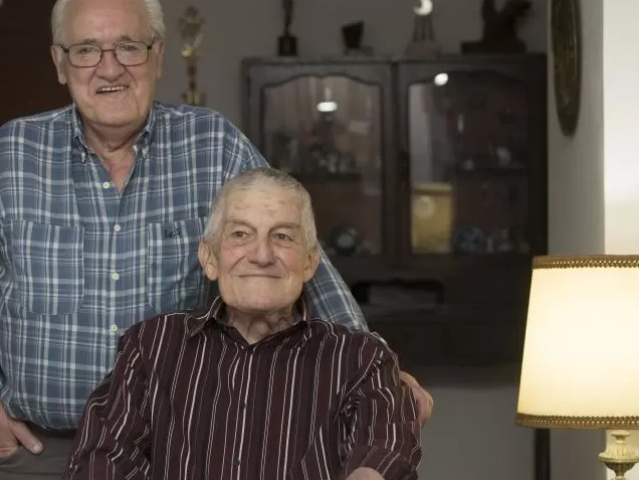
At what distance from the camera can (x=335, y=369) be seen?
6.72ft

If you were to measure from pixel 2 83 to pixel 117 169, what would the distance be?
3075mm

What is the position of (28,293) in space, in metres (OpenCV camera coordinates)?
(-0.50, 0.09, 2.23)

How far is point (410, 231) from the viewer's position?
5004 millimetres

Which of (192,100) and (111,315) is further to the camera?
(192,100)

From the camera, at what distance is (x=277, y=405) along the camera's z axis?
2032 millimetres

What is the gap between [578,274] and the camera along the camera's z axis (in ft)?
7.68

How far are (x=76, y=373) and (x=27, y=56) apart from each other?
3.22m

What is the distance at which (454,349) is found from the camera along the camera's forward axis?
4.97 meters

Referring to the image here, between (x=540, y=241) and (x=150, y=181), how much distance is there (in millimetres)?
2943

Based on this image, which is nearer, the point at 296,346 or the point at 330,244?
the point at 296,346

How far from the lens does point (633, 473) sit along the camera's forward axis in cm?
265

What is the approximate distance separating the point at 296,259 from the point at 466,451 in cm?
332

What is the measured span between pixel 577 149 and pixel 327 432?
1.45 meters

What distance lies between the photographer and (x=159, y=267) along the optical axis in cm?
224

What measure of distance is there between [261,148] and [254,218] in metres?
2.99

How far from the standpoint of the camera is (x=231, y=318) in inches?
83.6

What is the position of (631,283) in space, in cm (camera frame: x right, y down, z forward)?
(56, 8, 231)

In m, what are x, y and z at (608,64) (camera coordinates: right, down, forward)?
(0.60, -0.36, 2.66)

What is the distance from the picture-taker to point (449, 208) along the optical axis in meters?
5.02

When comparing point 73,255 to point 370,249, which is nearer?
point 73,255
